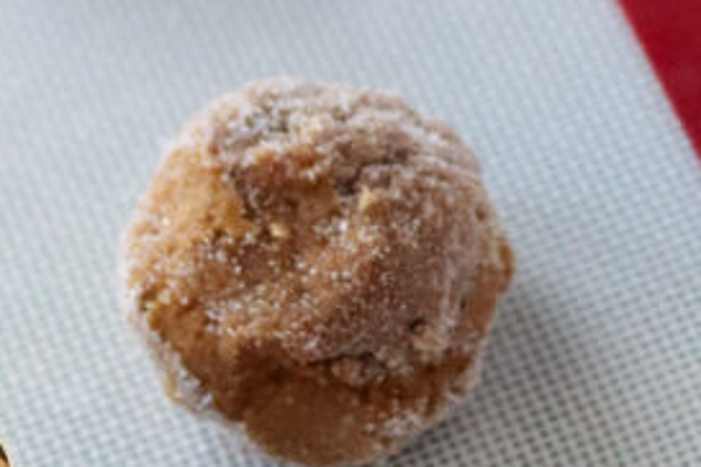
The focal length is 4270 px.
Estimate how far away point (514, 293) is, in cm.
46.1
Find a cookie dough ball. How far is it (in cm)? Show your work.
Position in the image: (317, 268)
Edge pixels: (191, 124), (442, 411)
Size in the image = sqrt((442 - 191)^2 + (411 - 124)^2) = 381 px
True size ≈ 4.0 cm
Distance = focal length * true size / size in the image = 4270 * 4.0 / 381 = 44.8 cm
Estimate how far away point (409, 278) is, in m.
0.442
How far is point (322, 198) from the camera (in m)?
0.447
